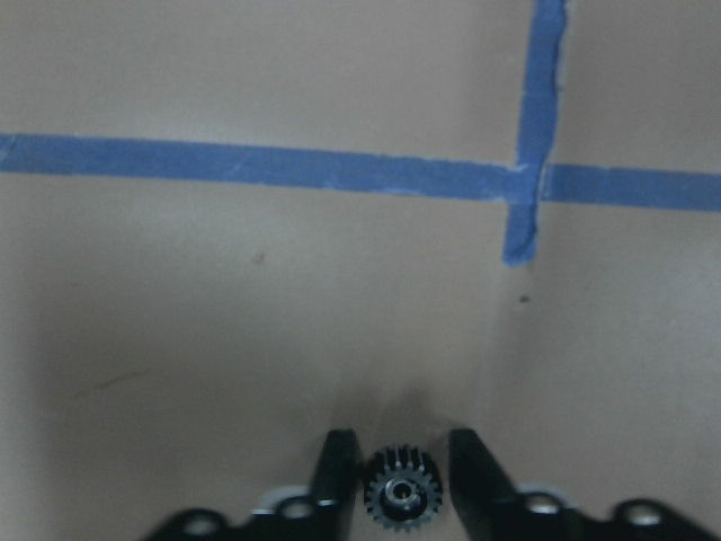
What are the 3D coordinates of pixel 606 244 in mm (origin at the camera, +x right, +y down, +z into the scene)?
(66, -8, 142)

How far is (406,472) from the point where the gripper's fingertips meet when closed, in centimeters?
2.3

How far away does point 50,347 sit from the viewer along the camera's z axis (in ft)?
0.48

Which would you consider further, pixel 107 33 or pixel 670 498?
pixel 670 498

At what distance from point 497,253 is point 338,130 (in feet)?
0.18

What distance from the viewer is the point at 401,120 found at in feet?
0.45

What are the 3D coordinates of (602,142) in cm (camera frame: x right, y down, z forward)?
(6.3, -3.4, 13.7)

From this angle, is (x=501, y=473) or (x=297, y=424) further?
(x=297, y=424)

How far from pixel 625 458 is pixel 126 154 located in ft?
0.54

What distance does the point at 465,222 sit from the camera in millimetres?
141

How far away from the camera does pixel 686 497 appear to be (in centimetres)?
15.5

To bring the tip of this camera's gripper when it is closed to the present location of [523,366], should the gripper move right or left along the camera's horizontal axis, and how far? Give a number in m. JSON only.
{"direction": "right", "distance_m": 0.033}

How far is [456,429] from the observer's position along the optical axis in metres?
0.15

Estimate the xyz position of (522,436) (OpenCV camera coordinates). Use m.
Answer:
(0.046, 0.048, 0.151)

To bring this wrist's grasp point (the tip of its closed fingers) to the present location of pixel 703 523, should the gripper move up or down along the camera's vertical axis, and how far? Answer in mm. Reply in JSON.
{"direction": "down", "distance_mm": 18}

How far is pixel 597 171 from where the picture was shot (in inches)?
5.44

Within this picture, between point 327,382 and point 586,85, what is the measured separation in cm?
10.5

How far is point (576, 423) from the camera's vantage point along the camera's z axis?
151mm

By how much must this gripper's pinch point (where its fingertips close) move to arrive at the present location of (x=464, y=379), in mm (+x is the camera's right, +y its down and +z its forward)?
(16, -27, -12)

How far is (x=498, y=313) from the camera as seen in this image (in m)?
0.14

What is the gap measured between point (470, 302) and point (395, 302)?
0.067 feet

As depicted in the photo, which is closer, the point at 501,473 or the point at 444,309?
the point at 501,473

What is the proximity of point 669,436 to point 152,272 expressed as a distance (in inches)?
6.09

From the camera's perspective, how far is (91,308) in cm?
14.5

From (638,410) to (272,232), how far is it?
0.12m
